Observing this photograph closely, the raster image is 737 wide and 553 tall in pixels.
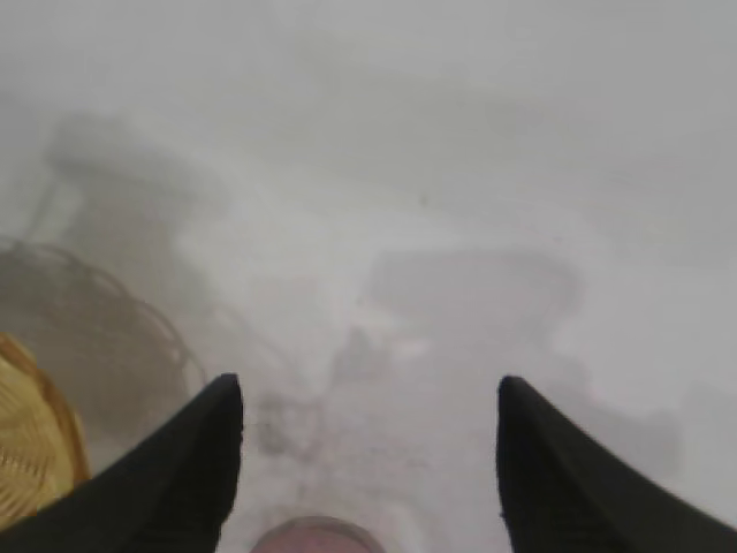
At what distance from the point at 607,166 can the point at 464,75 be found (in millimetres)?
71

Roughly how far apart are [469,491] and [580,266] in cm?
9.7

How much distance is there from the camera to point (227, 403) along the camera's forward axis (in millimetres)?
108

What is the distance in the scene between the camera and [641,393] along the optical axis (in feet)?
0.73

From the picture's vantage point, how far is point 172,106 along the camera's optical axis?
27.5cm

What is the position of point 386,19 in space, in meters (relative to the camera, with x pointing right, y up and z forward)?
(0.006, 0.109, 0.264)

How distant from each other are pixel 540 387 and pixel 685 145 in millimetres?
111

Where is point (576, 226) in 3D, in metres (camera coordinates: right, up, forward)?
(0.081, 0.015, 0.236)

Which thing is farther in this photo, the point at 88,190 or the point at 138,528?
the point at 88,190

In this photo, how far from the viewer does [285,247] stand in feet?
0.84

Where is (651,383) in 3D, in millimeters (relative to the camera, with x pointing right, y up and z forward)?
(104, -44, 223)

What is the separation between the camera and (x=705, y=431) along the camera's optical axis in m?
0.22

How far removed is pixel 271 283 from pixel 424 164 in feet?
0.27

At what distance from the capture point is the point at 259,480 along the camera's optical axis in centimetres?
24.1

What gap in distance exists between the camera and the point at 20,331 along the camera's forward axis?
0.887 ft

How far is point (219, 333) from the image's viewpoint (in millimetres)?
254

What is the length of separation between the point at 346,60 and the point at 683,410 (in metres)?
0.20

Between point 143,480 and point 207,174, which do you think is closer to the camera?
point 143,480

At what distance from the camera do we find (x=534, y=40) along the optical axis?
0.25m

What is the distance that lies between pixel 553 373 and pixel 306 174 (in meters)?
0.13

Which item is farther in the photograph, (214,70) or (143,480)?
(214,70)
